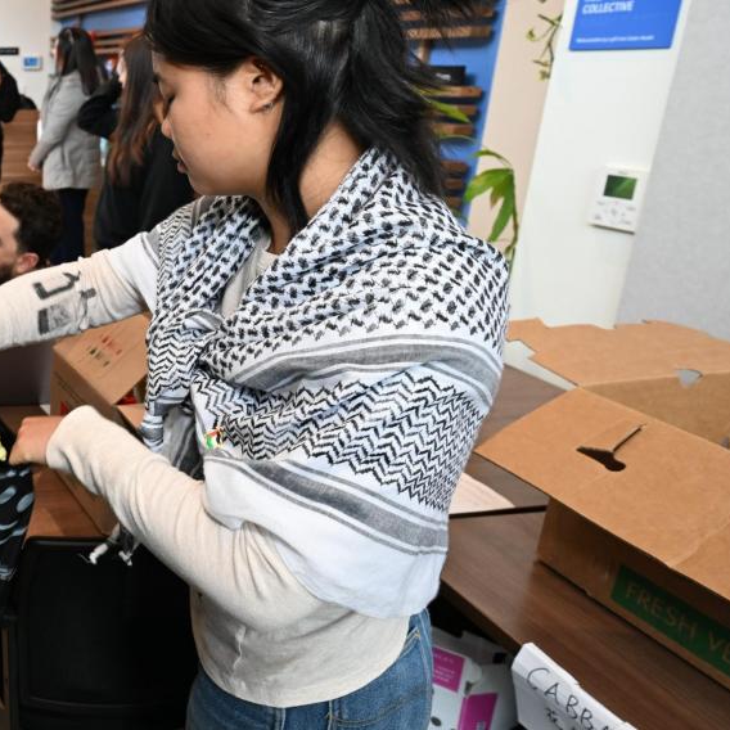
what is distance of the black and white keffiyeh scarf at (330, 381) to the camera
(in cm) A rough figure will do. Maybe 123 cm.
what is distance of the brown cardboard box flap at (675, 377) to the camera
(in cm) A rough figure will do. Maybe 165 cm.
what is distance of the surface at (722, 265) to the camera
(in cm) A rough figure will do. Maybe 220 cm.
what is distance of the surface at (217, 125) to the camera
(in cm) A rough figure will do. Maybe 129 cm.
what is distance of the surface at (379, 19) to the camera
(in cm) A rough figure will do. Maybe 129 cm.
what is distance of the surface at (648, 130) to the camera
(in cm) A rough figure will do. Maybe 240 cm.
